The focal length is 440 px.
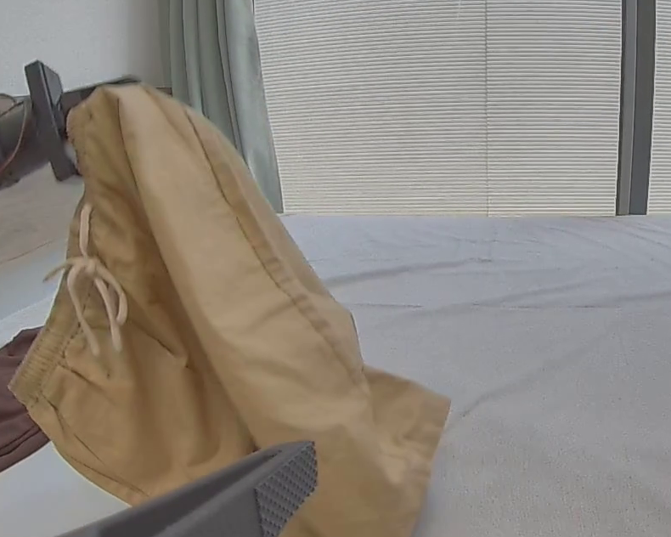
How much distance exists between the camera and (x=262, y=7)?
1558mm

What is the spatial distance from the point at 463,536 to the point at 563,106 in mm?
1388

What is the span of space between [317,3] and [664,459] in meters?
1.670

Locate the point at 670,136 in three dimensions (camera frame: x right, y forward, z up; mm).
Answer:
(1068, 1106, 437)

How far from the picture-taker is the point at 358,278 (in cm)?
101.3

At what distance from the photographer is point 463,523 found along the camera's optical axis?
0.386m

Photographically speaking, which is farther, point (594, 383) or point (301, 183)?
point (301, 183)

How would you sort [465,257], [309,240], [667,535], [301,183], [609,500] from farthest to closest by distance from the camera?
[301,183], [309,240], [465,257], [609,500], [667,535]

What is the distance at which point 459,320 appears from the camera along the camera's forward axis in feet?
2.478

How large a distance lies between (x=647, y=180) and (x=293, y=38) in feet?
4.490

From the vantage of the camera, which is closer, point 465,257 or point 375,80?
point 465,257

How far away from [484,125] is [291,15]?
821 mm

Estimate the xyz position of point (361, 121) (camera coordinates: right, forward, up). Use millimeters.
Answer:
(74, 1571, 526)

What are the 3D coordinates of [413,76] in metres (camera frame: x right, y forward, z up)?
(0.238, 1.449, 0.665)

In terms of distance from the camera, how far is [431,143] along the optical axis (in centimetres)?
150.7

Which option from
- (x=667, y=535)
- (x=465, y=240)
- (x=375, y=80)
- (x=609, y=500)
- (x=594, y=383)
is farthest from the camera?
(x=375, y=80)

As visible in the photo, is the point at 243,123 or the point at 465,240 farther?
the point at 243,123

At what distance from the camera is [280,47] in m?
1.583

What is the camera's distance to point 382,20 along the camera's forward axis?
4.662ft

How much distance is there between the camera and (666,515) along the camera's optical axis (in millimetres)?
304

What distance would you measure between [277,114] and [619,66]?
1267 mm

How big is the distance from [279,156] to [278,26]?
48.2 cm

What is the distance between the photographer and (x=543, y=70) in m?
1.279
